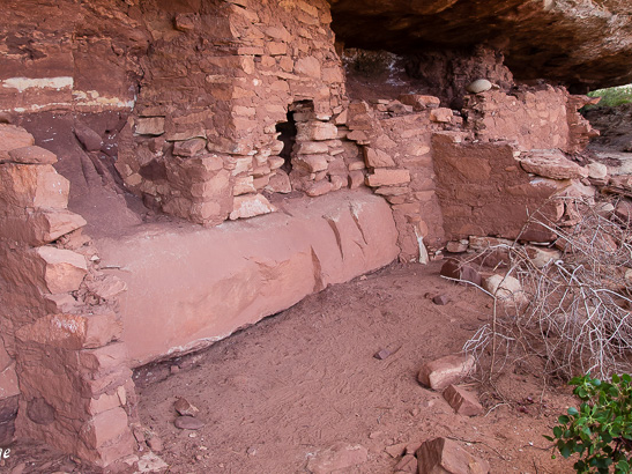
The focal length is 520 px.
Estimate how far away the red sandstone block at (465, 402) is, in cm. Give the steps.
Edge pixels: (451, 384), (477, 415)
Real span ≈ 18.1 cm
Apparent span = √((477 − 451)² + (415 − 384)²) = 40 px
Distance = focal length × real span ÷ apparent span = 520 × 18.1 ÷ 40 = 235.3 cm
